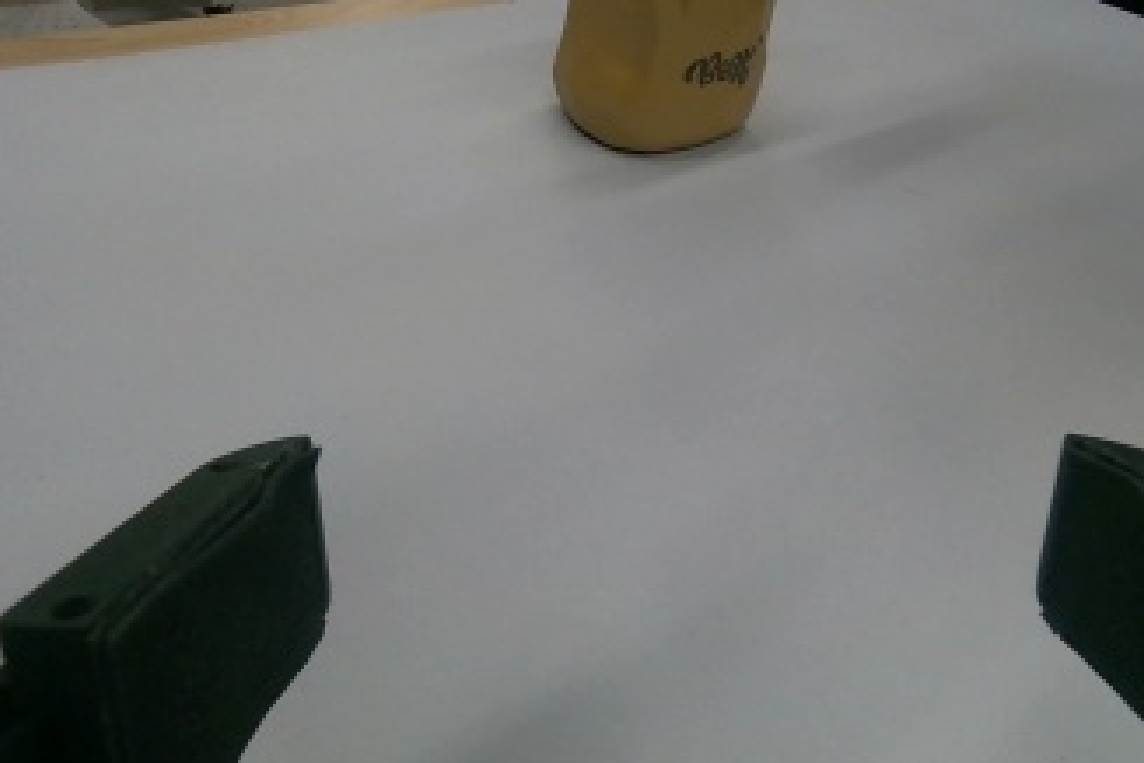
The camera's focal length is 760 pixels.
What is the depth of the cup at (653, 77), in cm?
29.9
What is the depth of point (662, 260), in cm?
25.1
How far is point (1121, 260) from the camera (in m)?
0.279
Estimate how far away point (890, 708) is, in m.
0.148
